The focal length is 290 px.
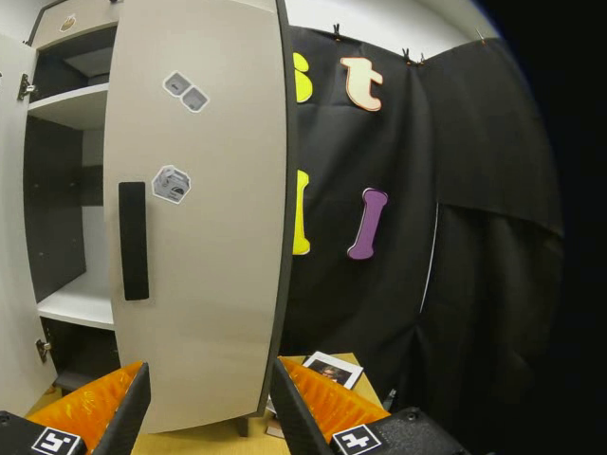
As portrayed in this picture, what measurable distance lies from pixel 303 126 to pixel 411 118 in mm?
525

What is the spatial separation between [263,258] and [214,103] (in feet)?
0.842

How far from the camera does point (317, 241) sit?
1003 mm

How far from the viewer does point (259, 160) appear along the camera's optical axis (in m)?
0.387

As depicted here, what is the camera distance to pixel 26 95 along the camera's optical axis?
10.42 inches

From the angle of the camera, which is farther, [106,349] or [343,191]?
[343,191]

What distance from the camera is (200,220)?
1.144 feet

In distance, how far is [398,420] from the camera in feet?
0.251

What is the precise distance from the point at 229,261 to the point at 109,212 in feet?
0.571

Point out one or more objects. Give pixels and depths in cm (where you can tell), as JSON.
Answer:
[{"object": "photo card", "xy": [332, 369], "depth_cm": 64.4}, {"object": "dark vertical handle", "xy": [133, 240]}, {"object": "pale shelf", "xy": [80, 303], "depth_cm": 40.5}]

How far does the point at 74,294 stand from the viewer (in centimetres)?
43.5

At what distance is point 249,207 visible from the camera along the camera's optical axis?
38.7cm

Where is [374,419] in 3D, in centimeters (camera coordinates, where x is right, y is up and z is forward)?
(3.7, -8.0, 8.5)

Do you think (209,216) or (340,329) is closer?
(209,216)

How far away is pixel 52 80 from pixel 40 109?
0.127 m

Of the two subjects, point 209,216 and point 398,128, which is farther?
point 398,128

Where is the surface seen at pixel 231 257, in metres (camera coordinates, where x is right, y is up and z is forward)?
(-0.097, -0.046, 0.379)

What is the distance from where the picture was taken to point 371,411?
9.1 cm
